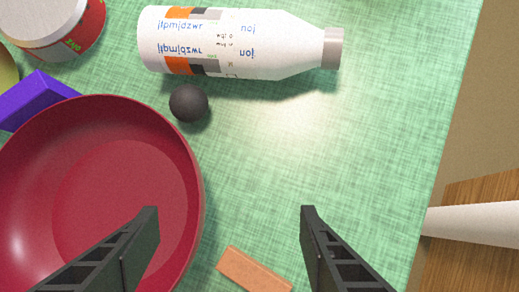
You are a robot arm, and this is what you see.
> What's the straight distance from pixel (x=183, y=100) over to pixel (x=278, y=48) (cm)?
7.8
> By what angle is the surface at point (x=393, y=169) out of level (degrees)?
0
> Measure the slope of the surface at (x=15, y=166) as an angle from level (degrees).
77
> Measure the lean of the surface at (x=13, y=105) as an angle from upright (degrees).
89
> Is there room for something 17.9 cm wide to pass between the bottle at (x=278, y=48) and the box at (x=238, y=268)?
No
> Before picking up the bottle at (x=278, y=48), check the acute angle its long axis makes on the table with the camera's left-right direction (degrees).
7
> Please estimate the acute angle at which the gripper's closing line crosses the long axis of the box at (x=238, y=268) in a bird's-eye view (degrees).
31
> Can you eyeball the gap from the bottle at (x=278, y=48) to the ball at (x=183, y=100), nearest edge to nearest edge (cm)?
0.8
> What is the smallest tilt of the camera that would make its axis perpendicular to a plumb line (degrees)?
76
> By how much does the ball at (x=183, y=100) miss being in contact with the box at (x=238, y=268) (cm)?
9.6
